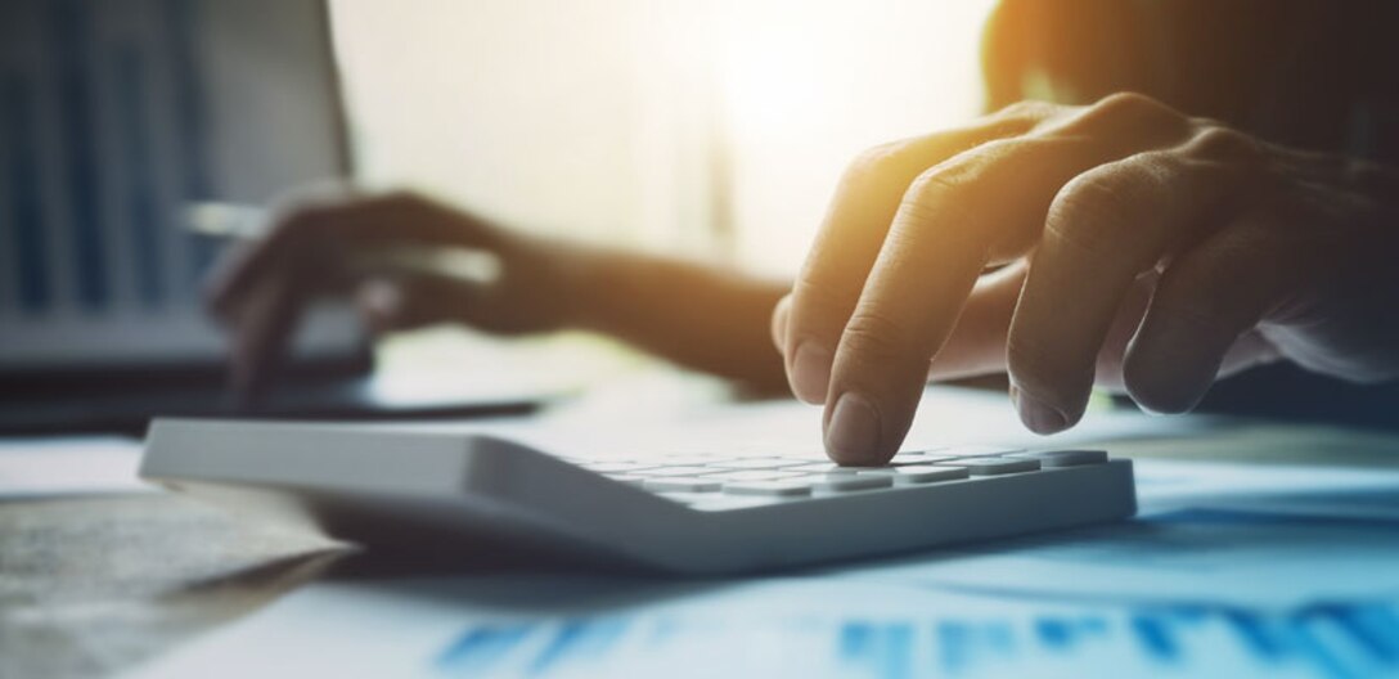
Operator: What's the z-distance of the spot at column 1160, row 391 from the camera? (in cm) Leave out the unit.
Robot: 39.5
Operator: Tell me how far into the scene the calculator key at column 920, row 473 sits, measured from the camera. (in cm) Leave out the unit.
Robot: 34.7
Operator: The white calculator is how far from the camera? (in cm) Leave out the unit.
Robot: 30.8
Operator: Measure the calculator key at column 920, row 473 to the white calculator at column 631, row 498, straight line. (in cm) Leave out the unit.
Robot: 6.3
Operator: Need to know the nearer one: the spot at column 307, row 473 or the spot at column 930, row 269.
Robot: spot at column 307, row 473
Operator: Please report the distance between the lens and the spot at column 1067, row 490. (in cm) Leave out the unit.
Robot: 37.0
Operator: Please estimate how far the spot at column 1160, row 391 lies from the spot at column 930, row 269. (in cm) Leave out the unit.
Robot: 5.3
